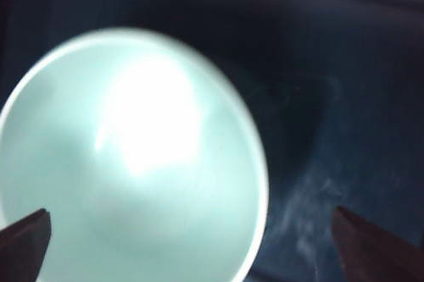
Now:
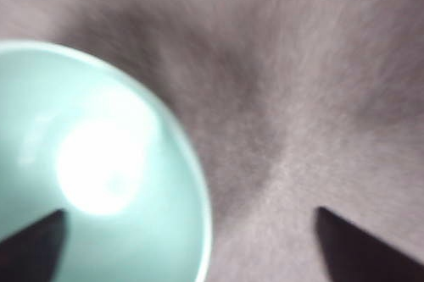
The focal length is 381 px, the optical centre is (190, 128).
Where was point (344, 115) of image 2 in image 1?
out of view
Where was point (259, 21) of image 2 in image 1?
out of view
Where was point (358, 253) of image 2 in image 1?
on the gripper
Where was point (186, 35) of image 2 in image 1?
out of view
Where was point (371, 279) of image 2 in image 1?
on the gripper
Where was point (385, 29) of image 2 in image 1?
out of view
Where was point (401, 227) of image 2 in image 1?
out of view
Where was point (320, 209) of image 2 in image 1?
on the gripper
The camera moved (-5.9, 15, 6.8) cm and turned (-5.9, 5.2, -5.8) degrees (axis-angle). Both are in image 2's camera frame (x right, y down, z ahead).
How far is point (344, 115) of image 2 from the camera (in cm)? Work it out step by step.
In image 1: out of view, so can't triangulate
Depth by eye: about 16.0 cm
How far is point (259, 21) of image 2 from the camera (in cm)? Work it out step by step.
In image 1: out of view, so can't triangulate
Depth by eye: about 15.9 cm
